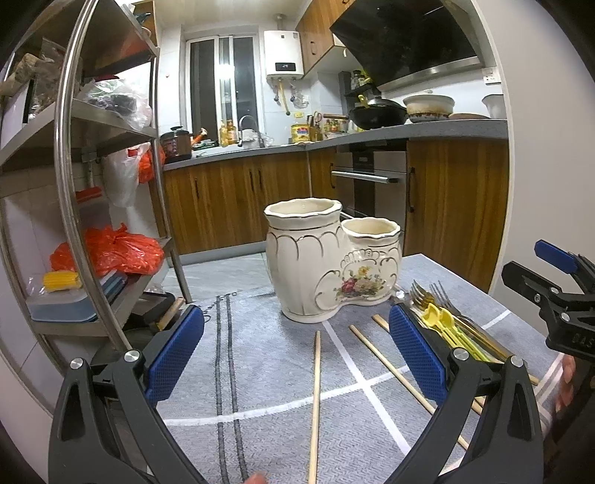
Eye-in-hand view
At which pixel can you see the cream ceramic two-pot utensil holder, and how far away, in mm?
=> <326, 265>, 228 mm
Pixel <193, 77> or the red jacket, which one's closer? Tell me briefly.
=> I don't see a red jacket.
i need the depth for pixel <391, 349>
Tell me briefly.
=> From the viewpoint of this photo, pixel <391, 349> is 205 mm away.
